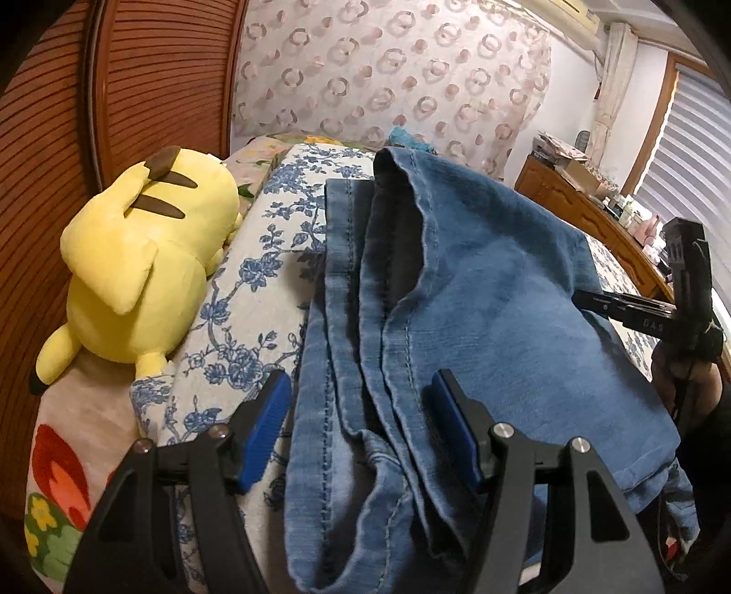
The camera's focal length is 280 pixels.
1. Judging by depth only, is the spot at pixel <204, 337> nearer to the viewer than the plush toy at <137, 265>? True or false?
true
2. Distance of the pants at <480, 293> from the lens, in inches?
6.0
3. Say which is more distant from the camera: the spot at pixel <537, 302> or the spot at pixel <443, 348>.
spot at pixel <537, 302>
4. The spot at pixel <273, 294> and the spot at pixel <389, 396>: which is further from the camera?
spot at pixel <273, 294>
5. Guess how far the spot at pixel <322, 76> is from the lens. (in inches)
56.3
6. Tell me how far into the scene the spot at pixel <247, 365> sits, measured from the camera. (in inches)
4.9
